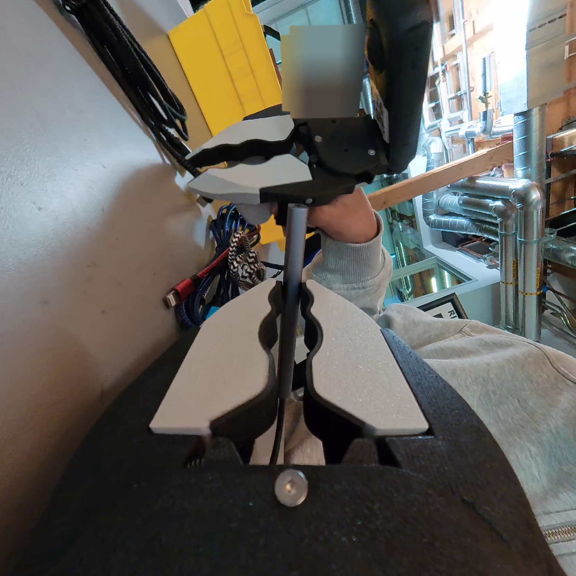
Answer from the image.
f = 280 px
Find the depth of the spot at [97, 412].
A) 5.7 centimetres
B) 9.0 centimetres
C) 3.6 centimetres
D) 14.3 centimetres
B
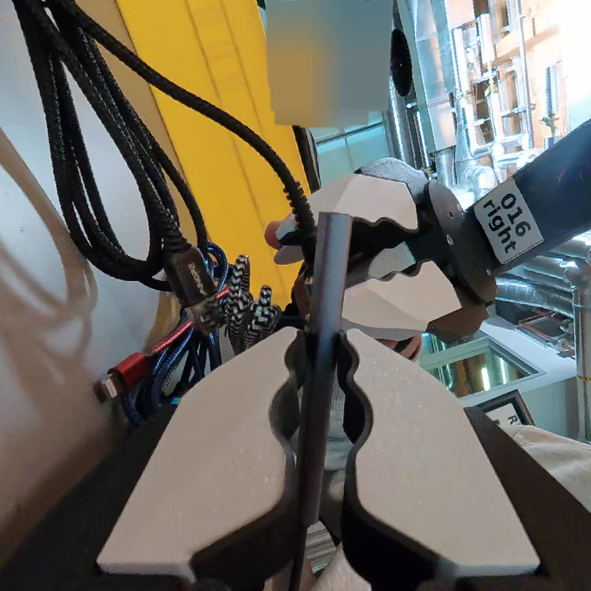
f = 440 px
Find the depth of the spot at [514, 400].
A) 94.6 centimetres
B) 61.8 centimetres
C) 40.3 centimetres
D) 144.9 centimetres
A
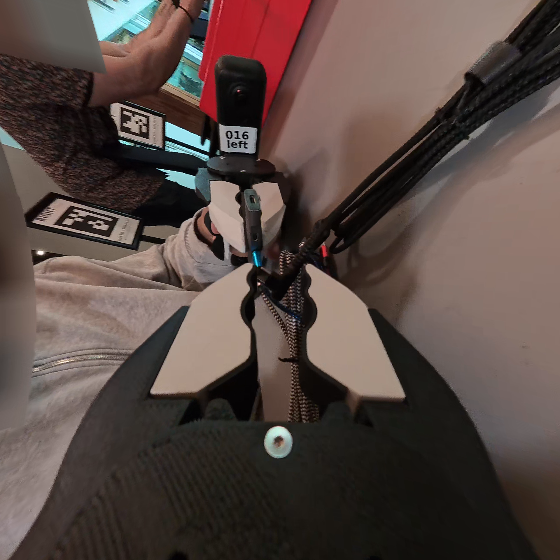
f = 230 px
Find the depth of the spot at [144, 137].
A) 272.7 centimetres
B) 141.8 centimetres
B
